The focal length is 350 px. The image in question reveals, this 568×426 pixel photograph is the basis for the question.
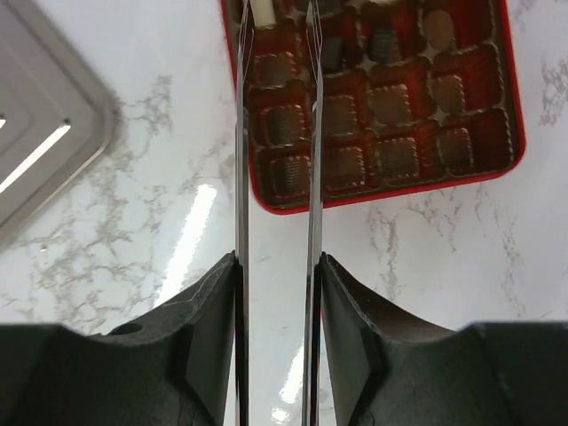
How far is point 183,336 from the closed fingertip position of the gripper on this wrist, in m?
0.08

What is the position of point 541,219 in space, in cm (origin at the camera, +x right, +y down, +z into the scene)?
(21.2, 0.5, 28.0)

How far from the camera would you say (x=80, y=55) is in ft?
0.99

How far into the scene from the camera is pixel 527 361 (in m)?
0.03

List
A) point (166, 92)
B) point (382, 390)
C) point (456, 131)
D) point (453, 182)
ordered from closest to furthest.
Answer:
point (382, 390) → point (453, 182) → point (456, 131) → point (166, 92)

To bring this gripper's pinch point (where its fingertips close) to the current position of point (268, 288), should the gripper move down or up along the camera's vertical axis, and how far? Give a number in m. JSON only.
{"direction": "down", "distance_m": 0.044}

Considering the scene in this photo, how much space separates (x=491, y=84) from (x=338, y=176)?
0.12 metres

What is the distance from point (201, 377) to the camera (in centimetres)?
8.0

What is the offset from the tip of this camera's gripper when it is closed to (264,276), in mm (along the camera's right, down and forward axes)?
(-14, 33, 151)

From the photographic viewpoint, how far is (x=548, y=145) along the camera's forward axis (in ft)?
0.91

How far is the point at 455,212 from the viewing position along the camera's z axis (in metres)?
0.28

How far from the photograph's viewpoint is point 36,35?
0.30 metres

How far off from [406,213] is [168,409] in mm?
259

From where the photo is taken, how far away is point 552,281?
11.11 inches

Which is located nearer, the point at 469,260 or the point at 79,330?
the point at 469,260

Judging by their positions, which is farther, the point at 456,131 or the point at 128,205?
the point at 128,205

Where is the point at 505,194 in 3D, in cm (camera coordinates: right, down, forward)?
(18.2, -1.5, 28.1)

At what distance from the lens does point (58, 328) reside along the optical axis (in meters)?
0.04

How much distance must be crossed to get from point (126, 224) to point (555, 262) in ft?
1.19

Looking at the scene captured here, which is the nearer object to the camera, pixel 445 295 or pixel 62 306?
pixel 445 295

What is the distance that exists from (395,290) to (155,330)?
0.839ft

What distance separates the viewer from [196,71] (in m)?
0.29

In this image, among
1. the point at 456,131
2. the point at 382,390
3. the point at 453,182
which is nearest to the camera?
the point at 382,390

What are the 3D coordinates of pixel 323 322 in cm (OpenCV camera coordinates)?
(1.5, 4.1, 13.0)

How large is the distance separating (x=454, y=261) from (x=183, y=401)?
274 mm

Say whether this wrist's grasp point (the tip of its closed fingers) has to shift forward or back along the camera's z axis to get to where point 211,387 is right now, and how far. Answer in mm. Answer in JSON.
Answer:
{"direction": "back", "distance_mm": 58}

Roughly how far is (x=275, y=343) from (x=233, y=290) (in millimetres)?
193
